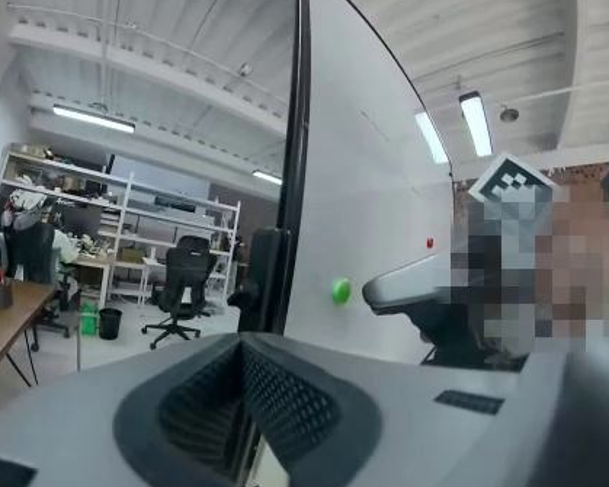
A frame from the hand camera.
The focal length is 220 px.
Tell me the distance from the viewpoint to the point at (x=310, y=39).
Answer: 266 millimetres
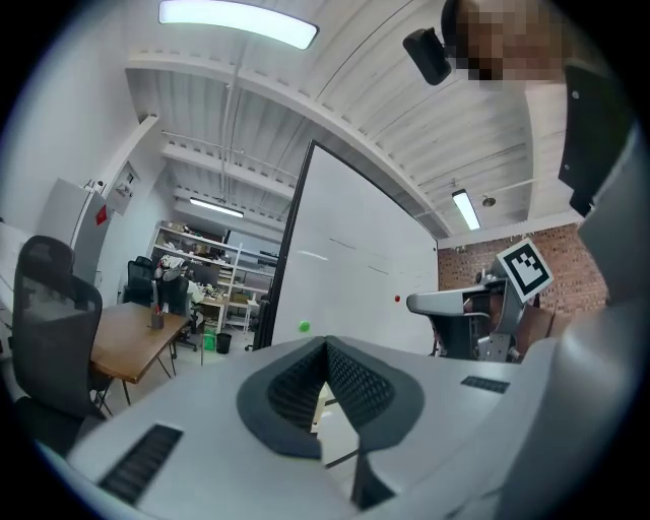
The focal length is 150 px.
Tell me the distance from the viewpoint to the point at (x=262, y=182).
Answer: 2657 millimetres
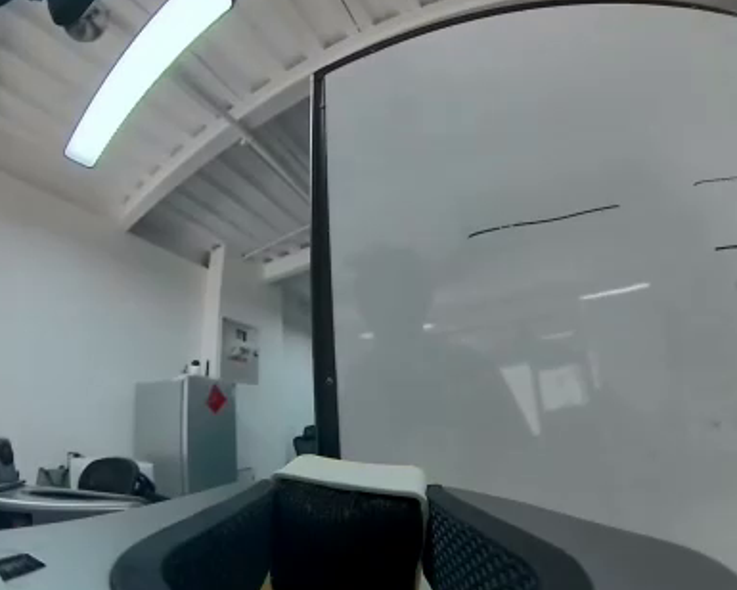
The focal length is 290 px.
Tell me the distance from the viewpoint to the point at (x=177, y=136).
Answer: 1821 millimetres
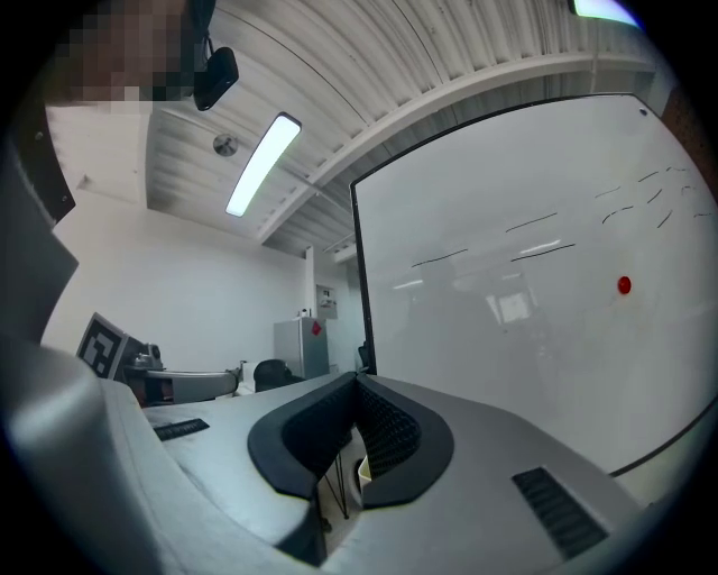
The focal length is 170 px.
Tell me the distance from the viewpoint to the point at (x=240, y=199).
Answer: 1511 millimetres
